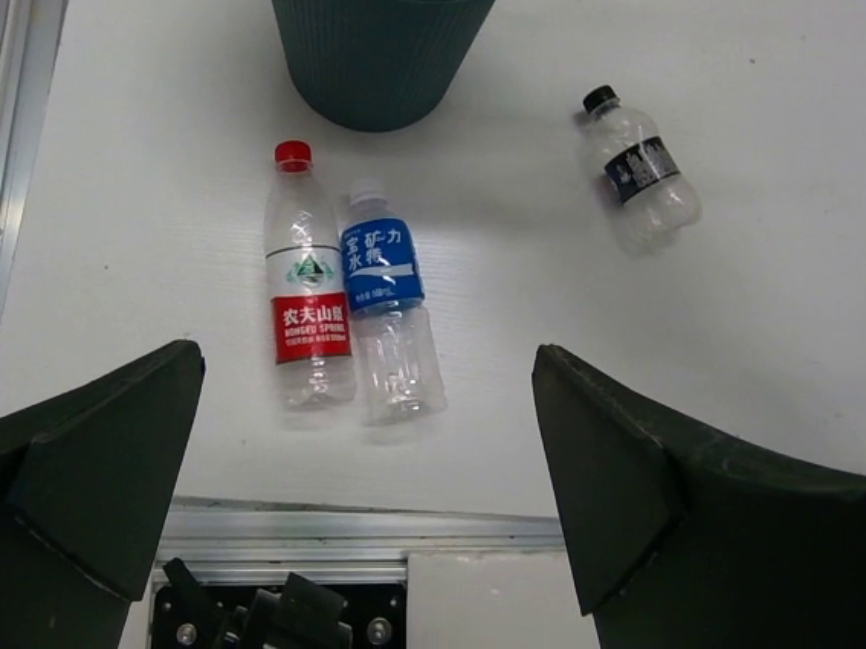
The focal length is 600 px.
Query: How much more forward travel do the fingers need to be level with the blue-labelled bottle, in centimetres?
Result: 23.2 centimeters
